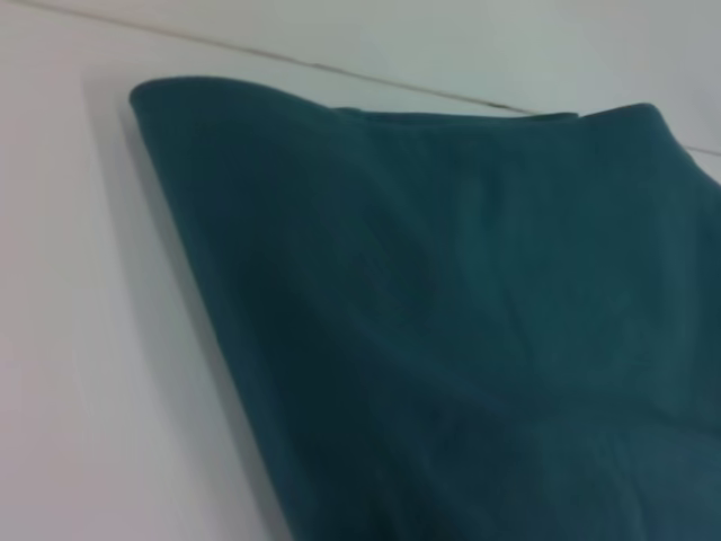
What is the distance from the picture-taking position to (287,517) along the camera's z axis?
20.1 centimetres

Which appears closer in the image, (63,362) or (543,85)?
(63,362)

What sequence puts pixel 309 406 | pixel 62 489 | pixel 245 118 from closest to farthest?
1. pixel 62 489
2. pixel 309 406
3. pixel 245 118

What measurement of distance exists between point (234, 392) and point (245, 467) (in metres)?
0.02

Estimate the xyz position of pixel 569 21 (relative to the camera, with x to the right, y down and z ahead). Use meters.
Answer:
(0.147, -0.173, 0.472)

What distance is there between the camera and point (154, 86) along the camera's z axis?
24.3cm

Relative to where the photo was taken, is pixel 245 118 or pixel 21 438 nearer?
pixel 21 438

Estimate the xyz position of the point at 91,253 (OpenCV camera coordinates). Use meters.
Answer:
(-0.079, -0.007, 0.210)

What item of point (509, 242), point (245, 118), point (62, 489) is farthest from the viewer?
point (509, 242)

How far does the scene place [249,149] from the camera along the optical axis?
24.3 cm

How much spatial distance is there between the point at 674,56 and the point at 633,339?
1.082 feet

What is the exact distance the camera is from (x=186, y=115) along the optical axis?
0.24 meters

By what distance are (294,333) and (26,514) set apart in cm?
8.8

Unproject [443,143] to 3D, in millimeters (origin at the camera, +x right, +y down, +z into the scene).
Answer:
(40, -58, 306)

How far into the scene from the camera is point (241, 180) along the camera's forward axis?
0.24 m

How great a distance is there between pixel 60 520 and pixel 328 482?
0.07m

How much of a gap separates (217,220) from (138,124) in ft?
0.16

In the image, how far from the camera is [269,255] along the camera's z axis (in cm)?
22.7

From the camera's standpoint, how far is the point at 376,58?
336 millimetres

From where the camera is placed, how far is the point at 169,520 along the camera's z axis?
7.23 inches

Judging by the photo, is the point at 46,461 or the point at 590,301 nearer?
the point at 46,461

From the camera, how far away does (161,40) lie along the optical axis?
0.27 meters

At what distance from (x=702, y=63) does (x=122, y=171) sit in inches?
20.45
